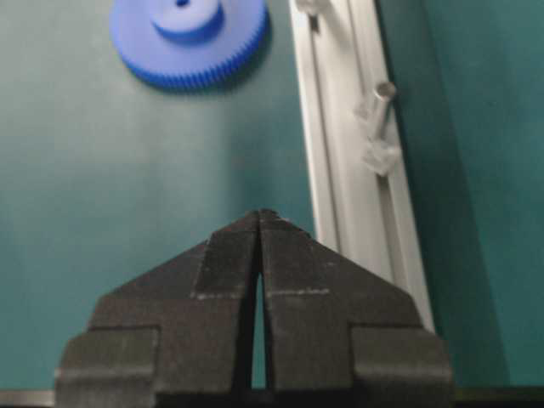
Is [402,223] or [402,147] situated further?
[402,147]

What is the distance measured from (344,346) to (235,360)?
16 mm

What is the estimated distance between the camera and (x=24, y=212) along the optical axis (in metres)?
0.40

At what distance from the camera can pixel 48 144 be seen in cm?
41.4

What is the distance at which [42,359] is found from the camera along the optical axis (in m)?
0.36

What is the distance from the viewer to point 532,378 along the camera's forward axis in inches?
12.83

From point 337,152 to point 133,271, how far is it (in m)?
0.16

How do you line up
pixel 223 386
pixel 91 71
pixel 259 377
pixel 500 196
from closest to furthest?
1. pixel 223 386
2. pixel 259 377
3. pixel 500 196
4. pixel 91 71

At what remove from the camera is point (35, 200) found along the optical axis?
398mm

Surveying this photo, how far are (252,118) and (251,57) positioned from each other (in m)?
0.05

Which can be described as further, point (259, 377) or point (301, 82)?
point (301, 82)

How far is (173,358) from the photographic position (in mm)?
78

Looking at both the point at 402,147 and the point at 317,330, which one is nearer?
the point at 317,330

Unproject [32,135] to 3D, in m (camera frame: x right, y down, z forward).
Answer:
(-0.179, -0.058, 0.418)

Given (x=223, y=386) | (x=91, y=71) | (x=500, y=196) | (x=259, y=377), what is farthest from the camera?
(x=91, y=71)

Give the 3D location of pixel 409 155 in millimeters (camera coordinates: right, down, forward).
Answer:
(97, -39, 381)

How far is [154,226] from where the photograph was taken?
382 mm

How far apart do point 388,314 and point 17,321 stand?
1.116 feet

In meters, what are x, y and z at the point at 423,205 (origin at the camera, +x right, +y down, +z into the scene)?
(0.103, -0.005, 0.368)

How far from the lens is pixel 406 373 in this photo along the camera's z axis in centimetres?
7.8

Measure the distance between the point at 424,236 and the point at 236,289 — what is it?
0.921 ft

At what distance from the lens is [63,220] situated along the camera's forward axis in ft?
1.28

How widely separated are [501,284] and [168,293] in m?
0.30
